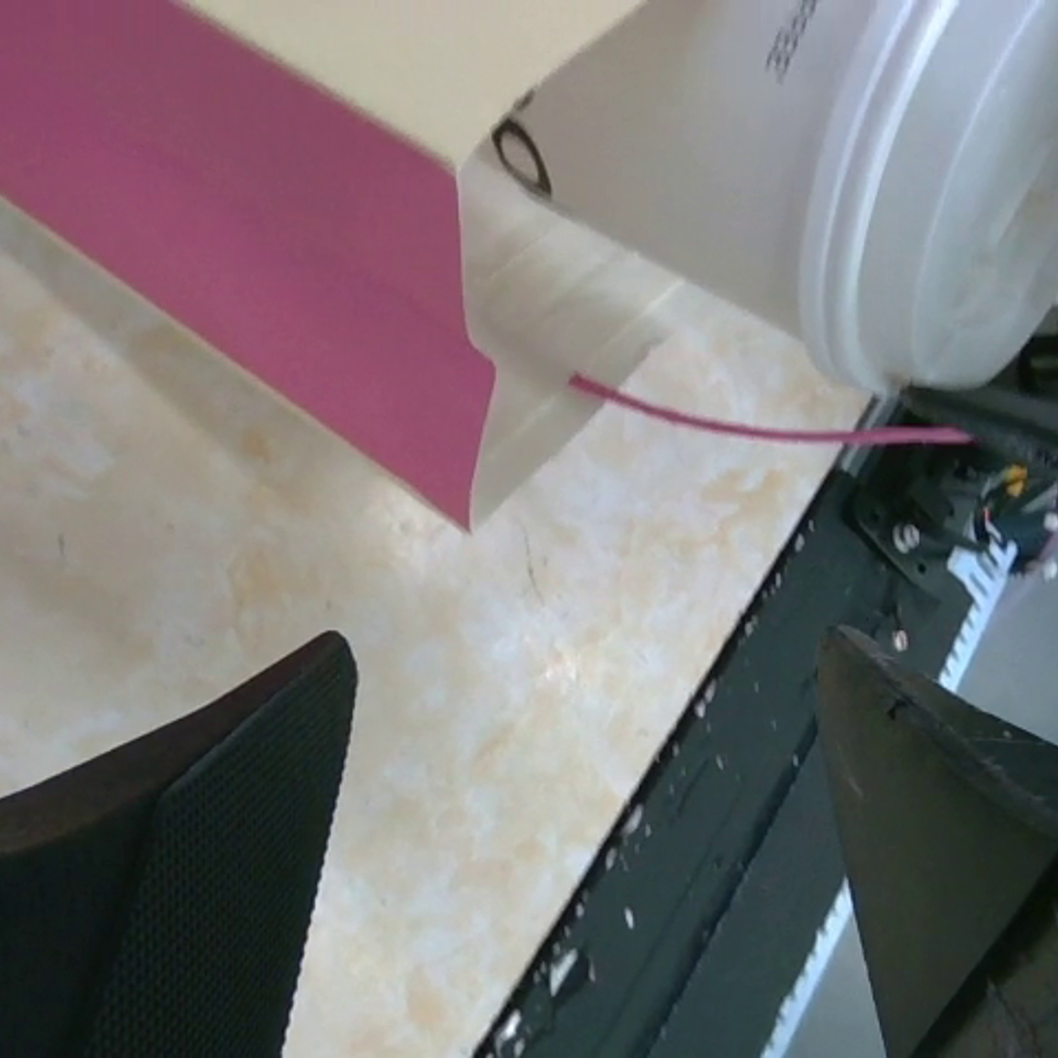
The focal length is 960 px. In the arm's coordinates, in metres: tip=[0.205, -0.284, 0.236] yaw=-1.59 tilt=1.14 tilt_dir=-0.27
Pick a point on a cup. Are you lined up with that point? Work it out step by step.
Cup: at (937, 179)
Going straight down, the gripper lands at: (289, 692)
Gap right in the image ≈ 0.034 m
Gap up in the image ≈ 0.067 m
Image right, in the arm's axes = (cos(yaw), sin(yaw)) = (cos(-1.59), sin(-1.59)) = (-0.019, -1.000)
Image up, in the arm's axes = (-sin(yaw), cos(yaw)) = (1.000, -0.019)
Move = gap right × image right + gap up × image up = 0.034 × (-0.019, -1.000) + 0.067 × (1.000, -0.019) = (0.066, -0.035) m
New position = tip + move = (0.205, -0.284) + (0.066, -0.035) = (0.271, -0.319) m
Length of the move = √(0.066² + (-0.035)²) = 0.075 m
Lined up (within 0.02 m)? 0.075 ≥ 0.02, so no
